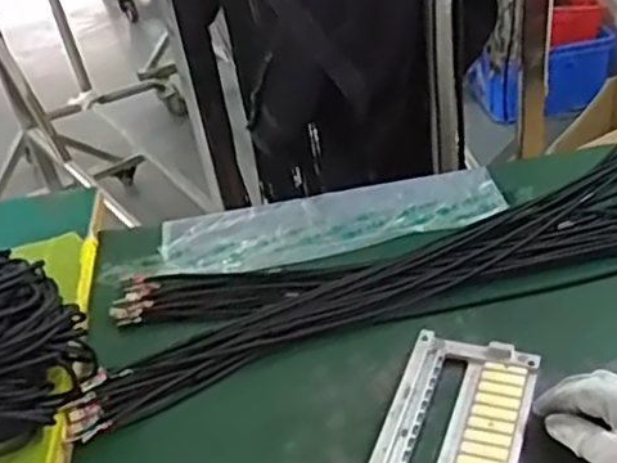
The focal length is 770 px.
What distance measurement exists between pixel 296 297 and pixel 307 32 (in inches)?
14.08

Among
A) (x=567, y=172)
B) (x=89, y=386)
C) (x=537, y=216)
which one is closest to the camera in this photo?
(x=89, y=386)

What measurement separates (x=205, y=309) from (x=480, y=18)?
596 millimetres

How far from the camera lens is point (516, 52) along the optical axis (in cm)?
130.6

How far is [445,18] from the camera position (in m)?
0.906

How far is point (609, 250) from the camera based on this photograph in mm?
698

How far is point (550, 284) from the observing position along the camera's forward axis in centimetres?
68.3

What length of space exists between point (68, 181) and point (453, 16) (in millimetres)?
1372

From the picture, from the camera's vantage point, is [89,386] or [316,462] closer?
[316,462]

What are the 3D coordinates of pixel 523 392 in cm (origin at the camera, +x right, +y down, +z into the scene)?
(16.4, 12.4, 56.9)

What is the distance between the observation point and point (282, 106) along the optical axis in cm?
99.1

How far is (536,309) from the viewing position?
2.216ft

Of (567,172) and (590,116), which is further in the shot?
(590,116)

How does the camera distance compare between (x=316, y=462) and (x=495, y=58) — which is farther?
(x=495, y=58)

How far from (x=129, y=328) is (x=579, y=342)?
0.401m

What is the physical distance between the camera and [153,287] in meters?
0.725

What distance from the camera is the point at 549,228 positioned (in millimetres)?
710

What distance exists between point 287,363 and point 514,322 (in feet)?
0.670

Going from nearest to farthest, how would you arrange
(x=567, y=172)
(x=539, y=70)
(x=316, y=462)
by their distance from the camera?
(x=316, y=462)
(x=567, y=172)
(x=539, y=70)

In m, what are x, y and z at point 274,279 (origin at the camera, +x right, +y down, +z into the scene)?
(-0.029, 0.044, 0.701)

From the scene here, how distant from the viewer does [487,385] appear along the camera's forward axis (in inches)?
22.71

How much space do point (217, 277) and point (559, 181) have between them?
39.6cm

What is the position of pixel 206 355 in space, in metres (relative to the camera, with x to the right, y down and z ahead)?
(-0.082, 0.102, 0.641)
